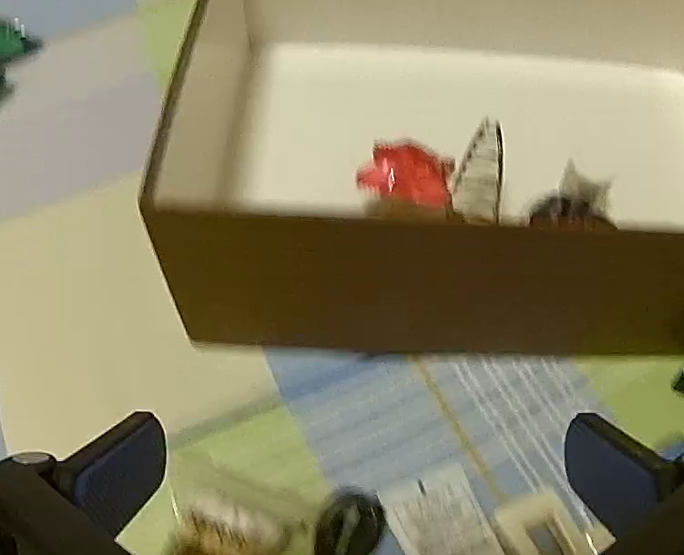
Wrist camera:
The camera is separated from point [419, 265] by 0.270m.
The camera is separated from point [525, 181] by 0.405m.
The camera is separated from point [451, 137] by 0.424m.
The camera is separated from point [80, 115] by 0.436m.
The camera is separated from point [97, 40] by 0.480m.
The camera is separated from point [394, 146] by 0.379m.
